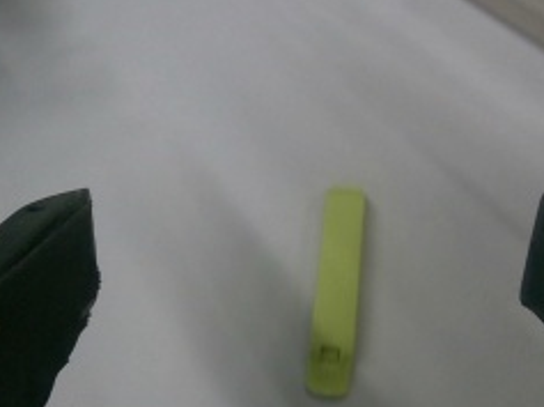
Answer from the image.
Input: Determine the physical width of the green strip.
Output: 14mm.
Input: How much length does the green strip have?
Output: 66mm.
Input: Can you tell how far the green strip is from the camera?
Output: 158mm.
